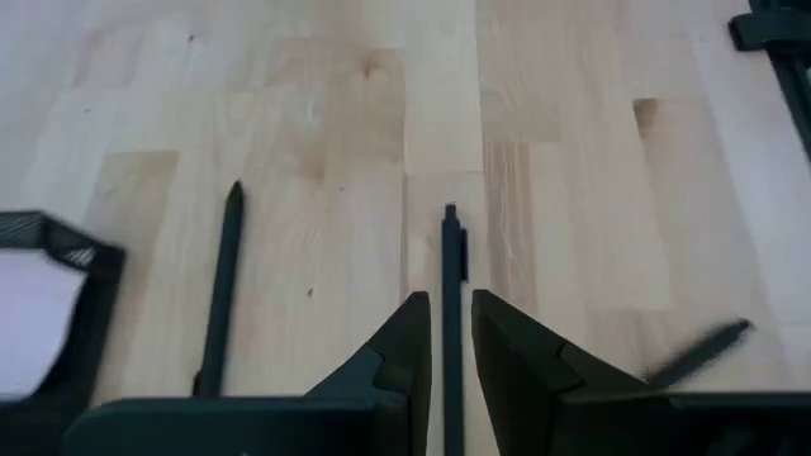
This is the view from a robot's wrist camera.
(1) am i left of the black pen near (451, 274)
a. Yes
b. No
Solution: a.
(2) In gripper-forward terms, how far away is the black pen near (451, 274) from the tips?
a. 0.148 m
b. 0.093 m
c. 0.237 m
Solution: b.
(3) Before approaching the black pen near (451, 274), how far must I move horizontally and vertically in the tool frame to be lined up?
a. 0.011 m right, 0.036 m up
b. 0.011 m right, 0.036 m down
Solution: b.
